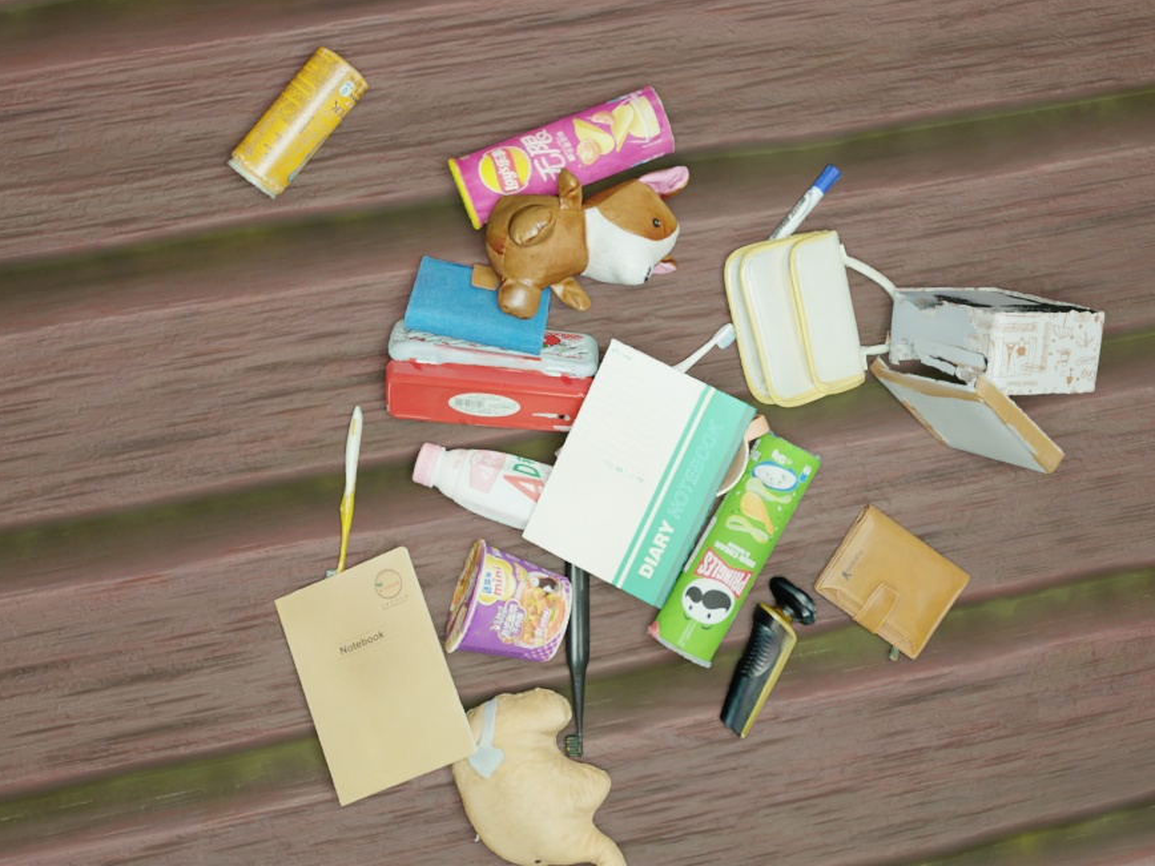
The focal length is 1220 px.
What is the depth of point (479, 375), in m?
1.143
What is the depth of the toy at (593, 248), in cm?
115.3
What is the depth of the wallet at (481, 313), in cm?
117.3
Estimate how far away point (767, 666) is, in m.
1.199
